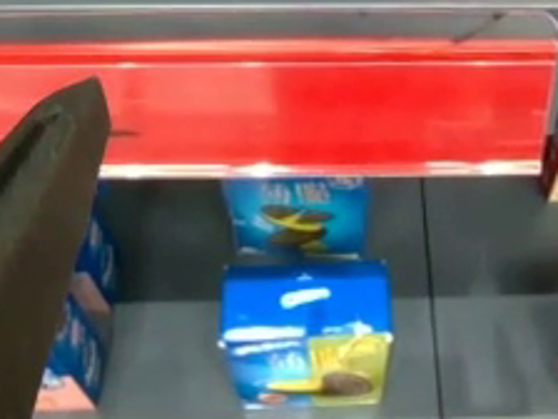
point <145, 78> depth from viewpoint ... 22.2 cm
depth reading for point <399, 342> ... 61.0 cm
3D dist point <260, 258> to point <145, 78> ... 41.4 cm
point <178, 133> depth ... 23.4 cm
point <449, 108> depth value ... 22.3 cm
